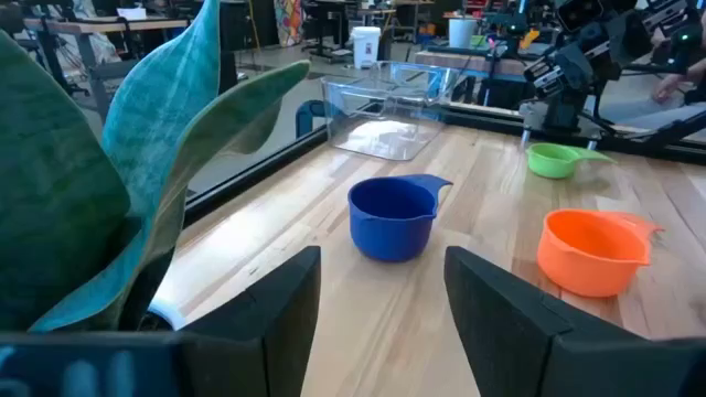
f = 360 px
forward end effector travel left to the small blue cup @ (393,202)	256 mm.
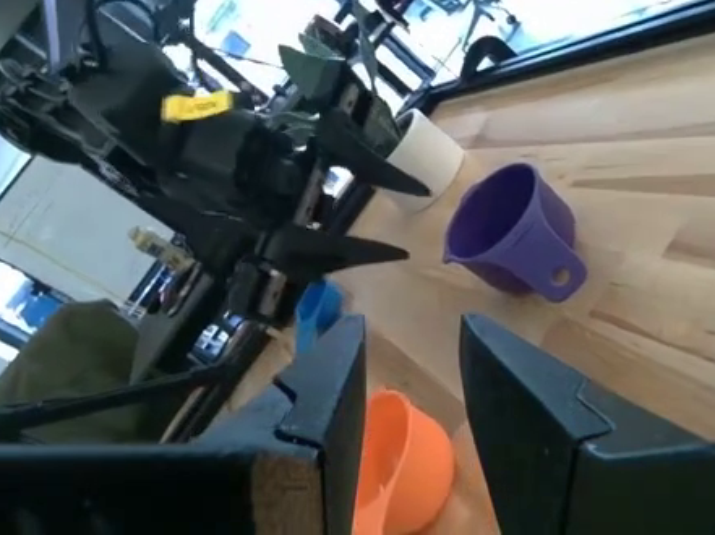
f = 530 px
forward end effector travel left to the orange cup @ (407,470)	134 mm.
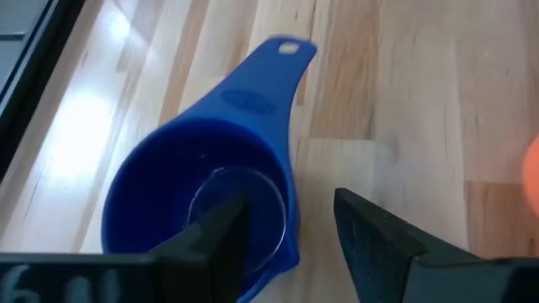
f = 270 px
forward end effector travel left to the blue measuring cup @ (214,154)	33 mm.
